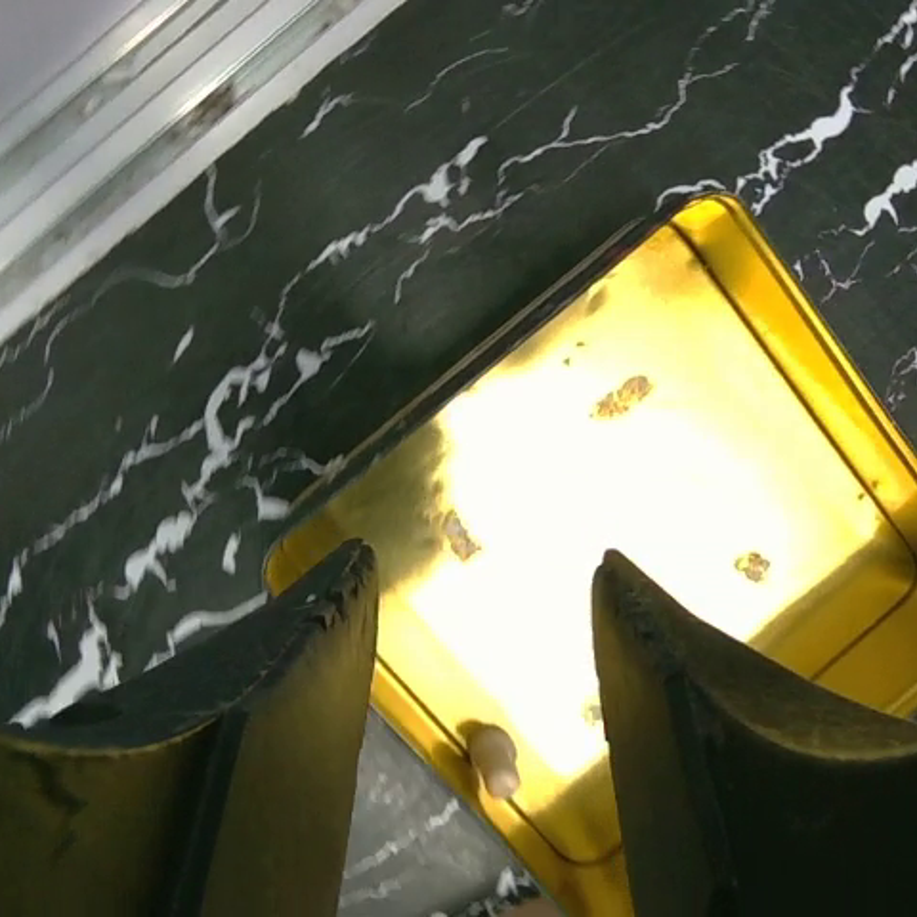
How much left-right adjustment before the fingers are lined up with the gold tray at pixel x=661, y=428? Answer: 60mm right
Determine if the end effector, advanced 50mm along its pointing direction, would still be short of the gold tray. True or false? Answer: True
